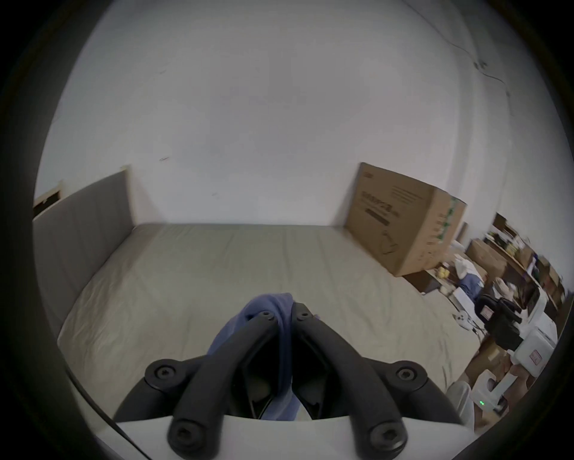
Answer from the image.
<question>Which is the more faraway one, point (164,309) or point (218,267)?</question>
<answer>point (218,267)</answer>
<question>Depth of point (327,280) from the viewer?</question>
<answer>68.7 centimetres</answer>
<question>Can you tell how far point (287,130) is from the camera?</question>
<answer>86.3 centimetres</answer>
